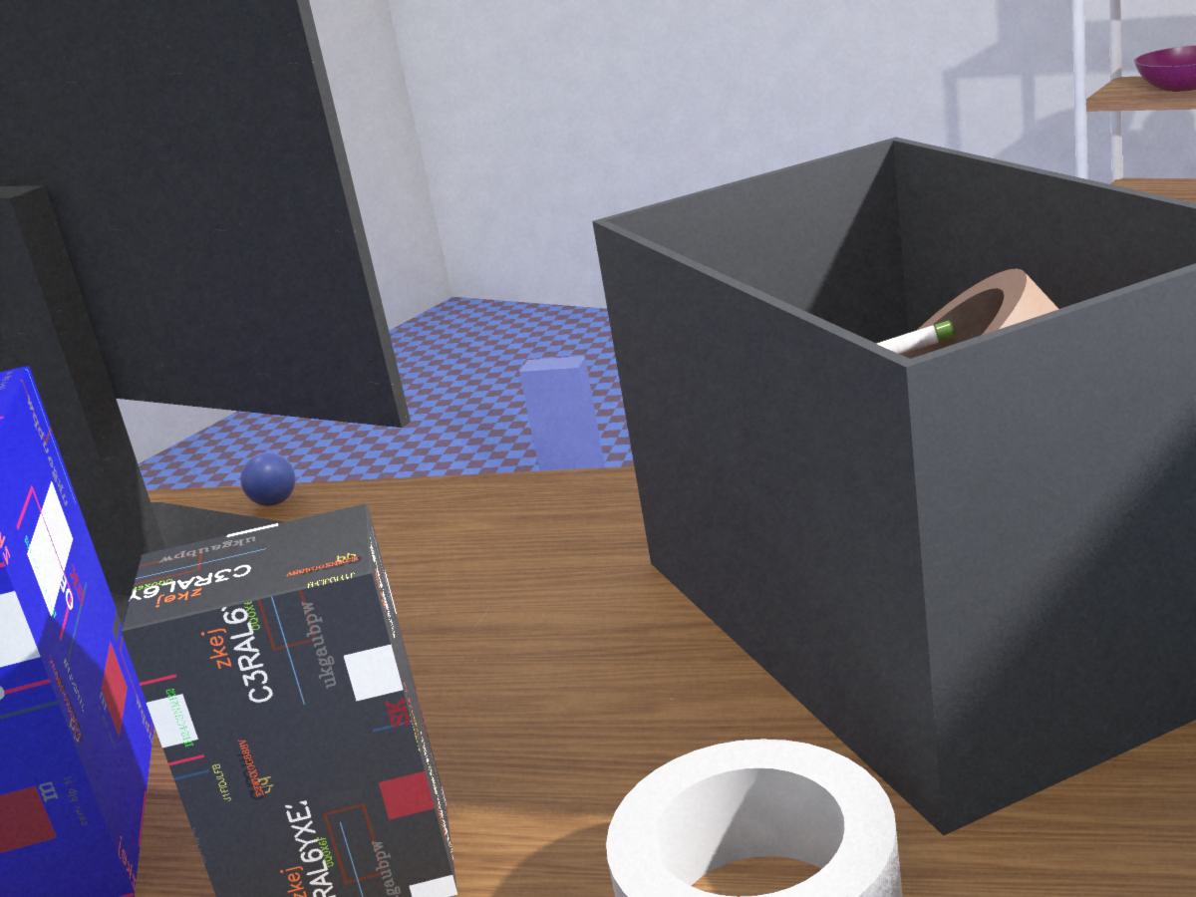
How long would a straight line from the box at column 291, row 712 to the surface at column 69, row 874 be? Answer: In the real scene, the box at column 291, row 712 and the surface at column 69, row 874 are separated by 0.17 metres, point to point.
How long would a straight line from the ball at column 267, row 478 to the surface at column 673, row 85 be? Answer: In the real scene, the ball at column 267, row 478 and the surface at column 673, row 85 are separated by 2.83 metres, point to point.
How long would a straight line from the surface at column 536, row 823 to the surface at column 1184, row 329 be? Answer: In the real scene, the surface at column 536, row 823 and the surface at column 1184, row 329 are separated by 0.36 metres, point to point.
